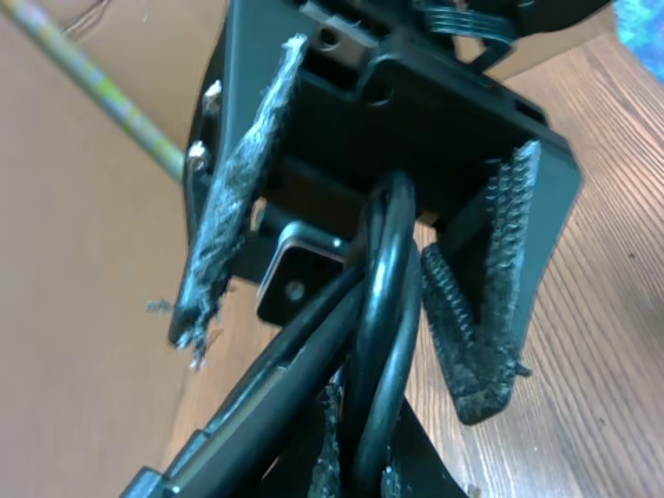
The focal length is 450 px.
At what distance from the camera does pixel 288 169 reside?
144 millimetres

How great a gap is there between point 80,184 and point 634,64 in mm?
855

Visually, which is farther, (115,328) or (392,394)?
(115,328)

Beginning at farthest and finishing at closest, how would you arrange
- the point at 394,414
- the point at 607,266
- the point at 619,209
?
1. the point at 619,209
2. the point at 607,266
3. the point at 394,414

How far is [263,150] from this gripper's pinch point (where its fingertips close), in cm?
5.8

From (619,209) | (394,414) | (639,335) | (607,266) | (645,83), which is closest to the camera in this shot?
(394,414)

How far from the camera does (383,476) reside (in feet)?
0.237

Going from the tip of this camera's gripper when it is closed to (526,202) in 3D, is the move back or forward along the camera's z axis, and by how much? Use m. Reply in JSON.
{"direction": "forward", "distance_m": 0.021}

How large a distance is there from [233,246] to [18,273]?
63.8cm

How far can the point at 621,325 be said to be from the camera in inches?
16.29

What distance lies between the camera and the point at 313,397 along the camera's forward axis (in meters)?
0.082

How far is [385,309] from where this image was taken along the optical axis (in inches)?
3.38

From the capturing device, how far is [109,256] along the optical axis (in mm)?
723

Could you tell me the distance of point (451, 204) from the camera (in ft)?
0.487

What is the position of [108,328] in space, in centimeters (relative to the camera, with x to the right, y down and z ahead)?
(-32.2, 11.5, 67.7)

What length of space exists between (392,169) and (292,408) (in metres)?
0.086

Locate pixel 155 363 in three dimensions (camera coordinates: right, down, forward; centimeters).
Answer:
(-27.2, 17.7, 71.9)

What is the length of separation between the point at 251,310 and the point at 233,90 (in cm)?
69.7

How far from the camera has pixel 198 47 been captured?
0.772 m

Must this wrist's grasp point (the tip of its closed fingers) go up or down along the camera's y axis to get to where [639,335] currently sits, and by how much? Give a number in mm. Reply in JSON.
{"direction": "down", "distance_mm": 48}

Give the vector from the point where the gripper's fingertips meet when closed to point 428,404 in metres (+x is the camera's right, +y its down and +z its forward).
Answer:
(0.098, 0.136, 0.387)

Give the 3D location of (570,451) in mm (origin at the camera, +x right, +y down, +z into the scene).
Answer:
(209, 178, 376)

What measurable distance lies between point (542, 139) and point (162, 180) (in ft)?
2.801

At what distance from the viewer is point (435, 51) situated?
126 millimetres

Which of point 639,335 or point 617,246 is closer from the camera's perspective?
point 639,335

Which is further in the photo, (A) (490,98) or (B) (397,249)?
(A) (490,98)

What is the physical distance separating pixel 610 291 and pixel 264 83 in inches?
18.18
